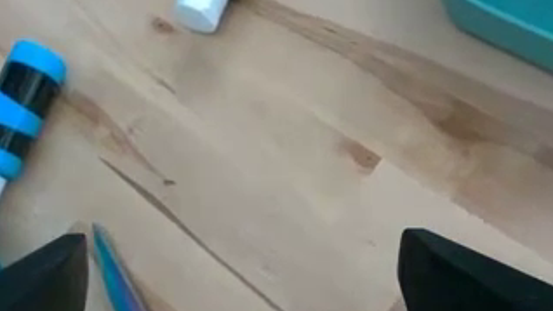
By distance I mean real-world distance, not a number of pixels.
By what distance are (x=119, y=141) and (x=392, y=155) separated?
0.483 feet

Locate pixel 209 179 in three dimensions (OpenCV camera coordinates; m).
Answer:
(-0.035, 0.013, 0.292)

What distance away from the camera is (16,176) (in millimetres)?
311

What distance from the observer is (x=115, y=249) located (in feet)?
0.946

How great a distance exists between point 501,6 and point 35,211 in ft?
0.874

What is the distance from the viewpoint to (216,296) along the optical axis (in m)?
0.268

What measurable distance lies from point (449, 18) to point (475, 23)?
0.021 meters

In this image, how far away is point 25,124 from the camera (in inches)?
12.07

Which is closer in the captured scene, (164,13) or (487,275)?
(487,275)

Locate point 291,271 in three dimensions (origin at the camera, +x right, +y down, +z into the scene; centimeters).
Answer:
(0.6, 5.4, 26.5)

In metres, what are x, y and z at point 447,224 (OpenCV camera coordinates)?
(0.074, 0.031, 0.259)

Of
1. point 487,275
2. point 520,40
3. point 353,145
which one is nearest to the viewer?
point 487,275

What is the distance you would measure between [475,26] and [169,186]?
0.166 meters

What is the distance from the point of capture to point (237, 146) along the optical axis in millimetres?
295

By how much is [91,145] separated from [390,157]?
6.47 inches

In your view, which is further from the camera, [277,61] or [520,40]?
[277,61]

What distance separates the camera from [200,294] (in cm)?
27.0

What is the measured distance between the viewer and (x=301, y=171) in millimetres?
283

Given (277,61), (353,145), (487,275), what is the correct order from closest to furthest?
(487,275) → (353,145) → (277,61)

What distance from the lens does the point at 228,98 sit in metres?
0.307

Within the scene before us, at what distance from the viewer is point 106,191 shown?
30.2cm

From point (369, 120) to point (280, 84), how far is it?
5.1 centimetres

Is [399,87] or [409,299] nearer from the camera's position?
[409,299]
